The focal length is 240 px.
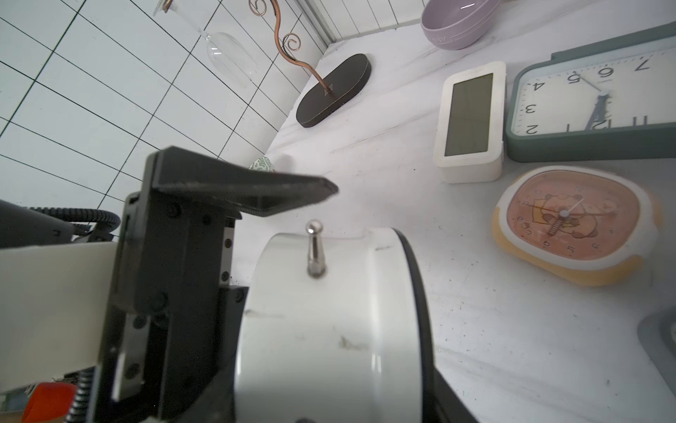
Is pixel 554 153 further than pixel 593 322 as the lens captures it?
Yes

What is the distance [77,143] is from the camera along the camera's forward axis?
0.500m

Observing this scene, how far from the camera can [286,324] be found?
64 millimetres

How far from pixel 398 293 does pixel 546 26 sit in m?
0.459

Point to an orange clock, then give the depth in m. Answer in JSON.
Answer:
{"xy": [570, 220], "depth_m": 0.210}

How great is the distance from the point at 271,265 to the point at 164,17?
699mm

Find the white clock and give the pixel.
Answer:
(322,329)

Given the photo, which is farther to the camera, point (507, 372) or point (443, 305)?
point (443, 305)

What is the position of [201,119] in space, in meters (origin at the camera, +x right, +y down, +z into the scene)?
(-0.336, -0.225, 0.624)

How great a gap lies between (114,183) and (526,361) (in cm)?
78.9

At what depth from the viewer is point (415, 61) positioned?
18.03 inches

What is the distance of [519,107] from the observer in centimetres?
27.3

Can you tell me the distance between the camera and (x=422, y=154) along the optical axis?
369mm

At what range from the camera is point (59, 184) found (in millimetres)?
504

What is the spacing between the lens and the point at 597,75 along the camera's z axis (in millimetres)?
238

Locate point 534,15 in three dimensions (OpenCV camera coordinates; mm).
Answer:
(297, -264, 341)

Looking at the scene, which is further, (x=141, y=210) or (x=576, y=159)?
(x=576, y=159)

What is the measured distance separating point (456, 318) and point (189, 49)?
2.405ft

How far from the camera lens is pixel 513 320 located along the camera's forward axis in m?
0.231
